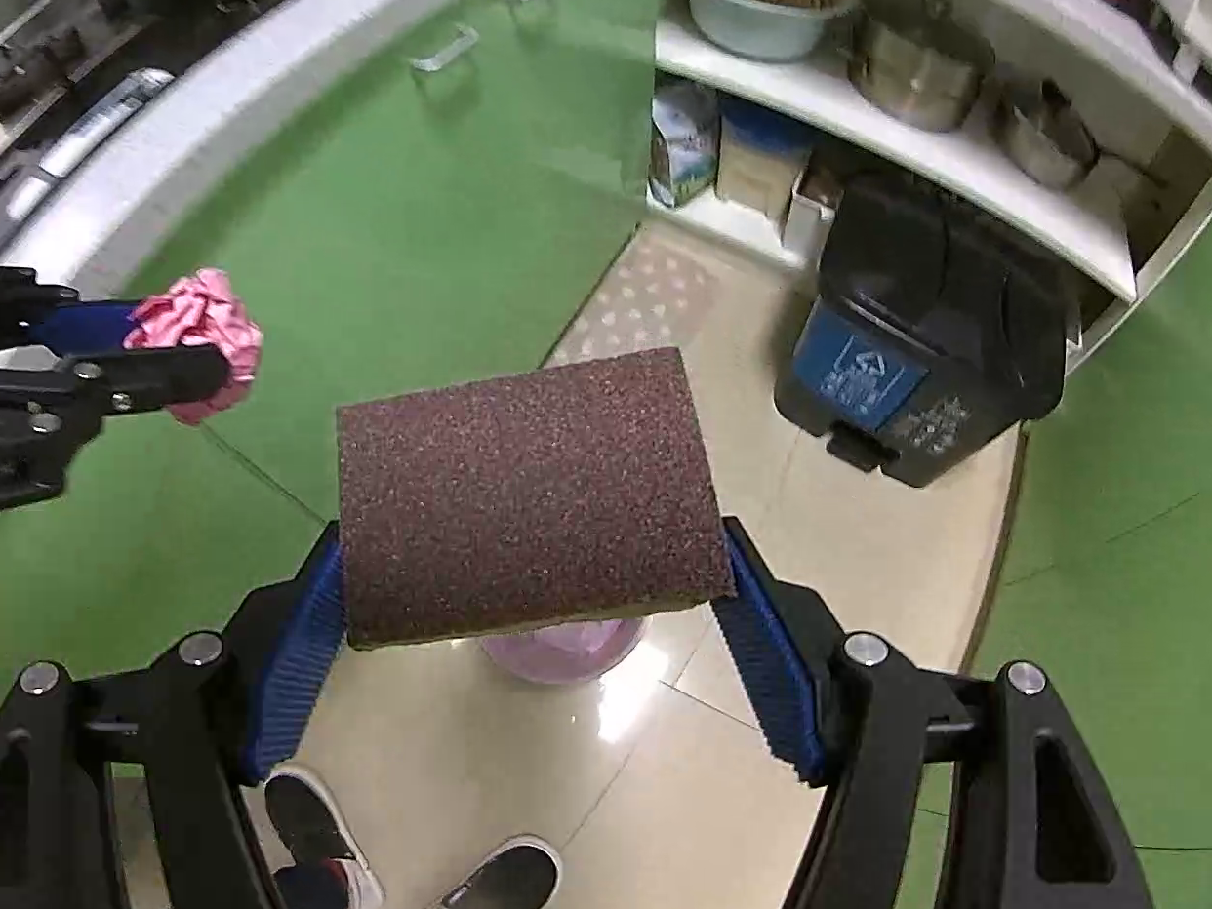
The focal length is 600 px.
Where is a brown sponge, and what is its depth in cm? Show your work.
Pixel: (524, 490)
Endpoints: (338, 532), (710, 473)
Apparent span = √((710 - 338)² + (532 - 473)²) = 377 px
Real span ≈ 6.9 cm
Depth = focal length × real span / apparent span = 600 × 6.9 / 377 = 11.0 cm
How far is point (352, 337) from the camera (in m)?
0.536
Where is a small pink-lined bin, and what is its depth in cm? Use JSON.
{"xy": [568, 646], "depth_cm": 75.5}
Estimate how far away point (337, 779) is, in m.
0.761
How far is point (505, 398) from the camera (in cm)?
11.4
